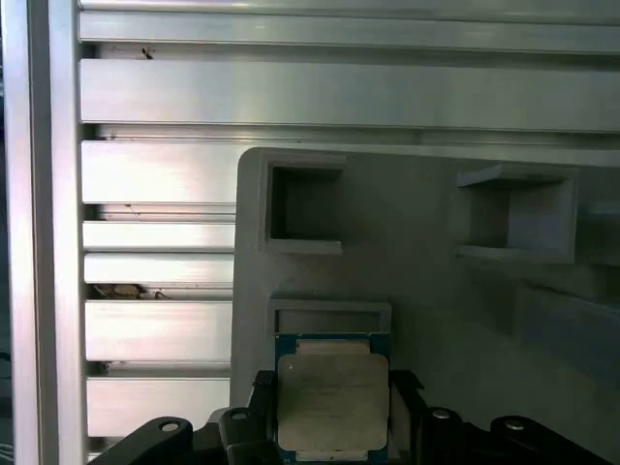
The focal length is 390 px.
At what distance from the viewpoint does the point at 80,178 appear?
0.622 ft

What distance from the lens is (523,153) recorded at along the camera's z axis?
0.196 metres

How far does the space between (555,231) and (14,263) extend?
9.83 inches

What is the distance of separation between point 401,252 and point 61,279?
0.170 meters

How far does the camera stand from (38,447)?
193mm

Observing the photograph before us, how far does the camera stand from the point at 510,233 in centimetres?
18.7

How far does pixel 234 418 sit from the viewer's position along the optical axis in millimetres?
113

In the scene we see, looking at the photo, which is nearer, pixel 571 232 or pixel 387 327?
pixel 571 232

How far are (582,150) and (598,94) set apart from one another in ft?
0.096

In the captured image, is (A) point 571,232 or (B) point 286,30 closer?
(A) point 571,232

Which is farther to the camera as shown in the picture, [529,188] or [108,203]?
[108,203]

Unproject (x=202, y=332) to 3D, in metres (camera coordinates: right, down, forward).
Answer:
(-0.053, 0.048, 0.194)

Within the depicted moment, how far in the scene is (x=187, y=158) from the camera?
0.190 meters

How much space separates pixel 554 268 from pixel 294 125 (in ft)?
0.489

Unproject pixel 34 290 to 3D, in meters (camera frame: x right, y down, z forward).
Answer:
(-0.137, 0.026, 0.189)

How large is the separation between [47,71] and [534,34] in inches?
9.62

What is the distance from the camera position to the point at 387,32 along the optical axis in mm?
190

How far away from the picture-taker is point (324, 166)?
0.157m

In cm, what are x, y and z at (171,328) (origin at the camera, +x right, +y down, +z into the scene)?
(-6.9, 4.6, 19.4)

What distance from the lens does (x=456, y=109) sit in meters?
0.192

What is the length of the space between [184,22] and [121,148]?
6.9cm
